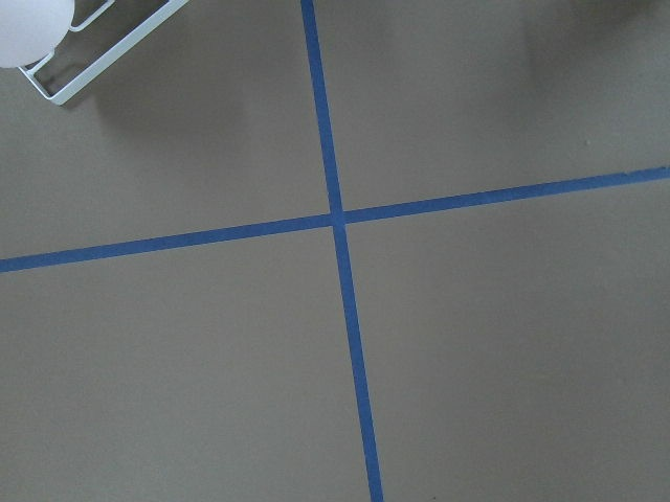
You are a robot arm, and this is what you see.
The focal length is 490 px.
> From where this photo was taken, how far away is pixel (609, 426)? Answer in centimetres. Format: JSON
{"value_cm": 38.5}
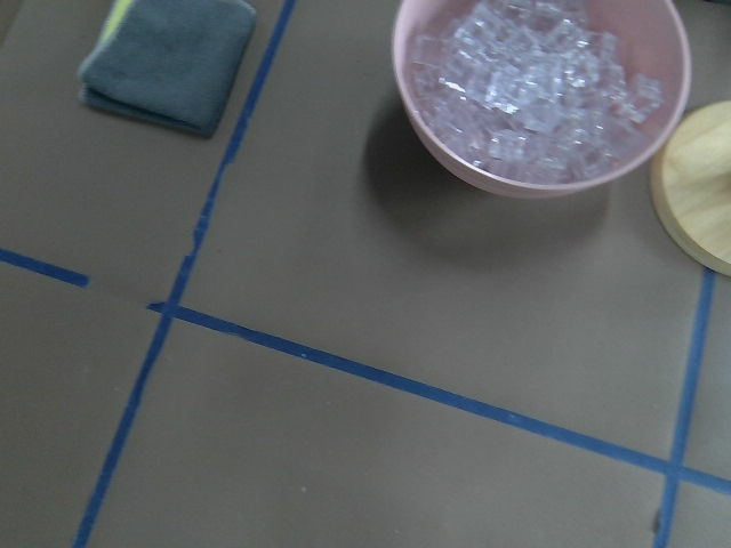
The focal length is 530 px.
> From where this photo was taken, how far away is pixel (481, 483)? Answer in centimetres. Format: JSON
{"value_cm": 39.0}
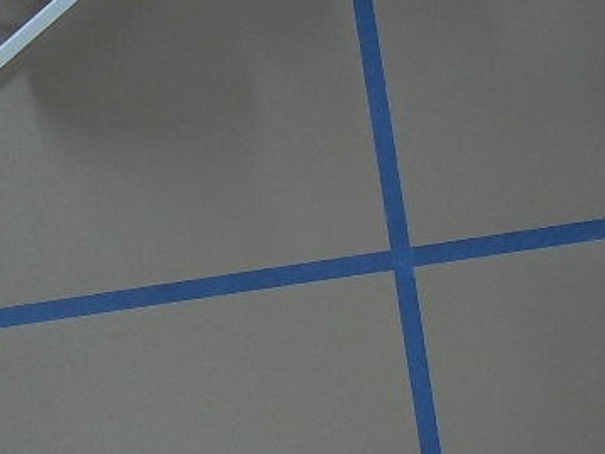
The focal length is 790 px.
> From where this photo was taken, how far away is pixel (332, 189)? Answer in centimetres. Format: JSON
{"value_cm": 39.6}
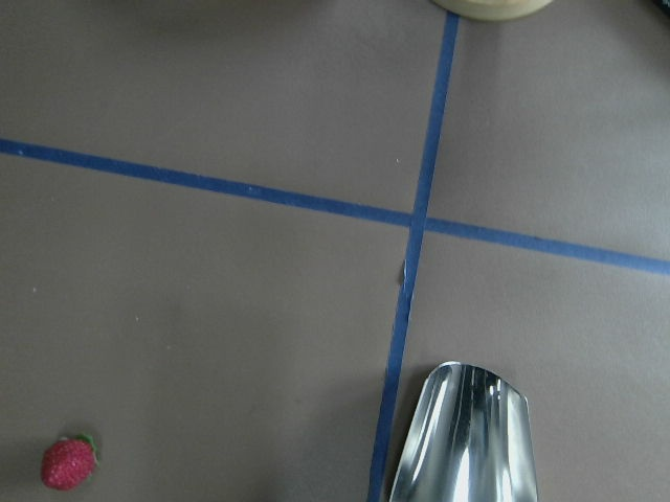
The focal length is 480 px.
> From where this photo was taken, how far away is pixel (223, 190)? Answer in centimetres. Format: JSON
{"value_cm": 34.6}
